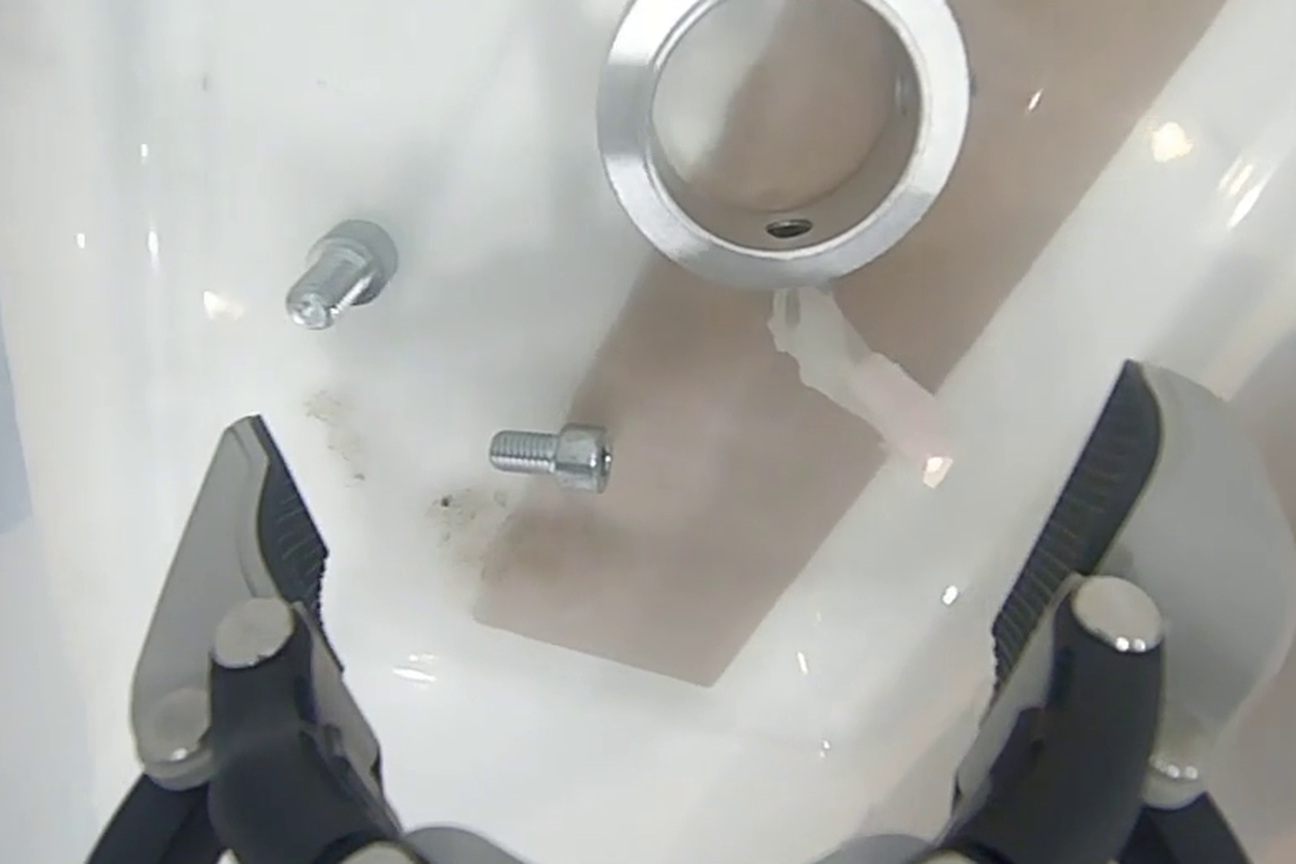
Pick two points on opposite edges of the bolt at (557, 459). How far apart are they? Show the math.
Physical size: about 2.4 cm
Opposite edges: (490, 459), (611, 459)
Size in pixels = 611 - 490 = 121 px
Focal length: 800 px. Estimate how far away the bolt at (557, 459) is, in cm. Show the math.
Depth = focal length * physical size / size in pixels = 800 * 2.4 / 121 = 15.9 cm
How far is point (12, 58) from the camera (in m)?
0.11
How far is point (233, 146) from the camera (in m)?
0.12
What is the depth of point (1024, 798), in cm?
6.7
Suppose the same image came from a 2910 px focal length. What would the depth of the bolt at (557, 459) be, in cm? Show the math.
Depth = focal length * physical size / size in pixels = 2910 * 2.4 / 121 = 57.7 cm
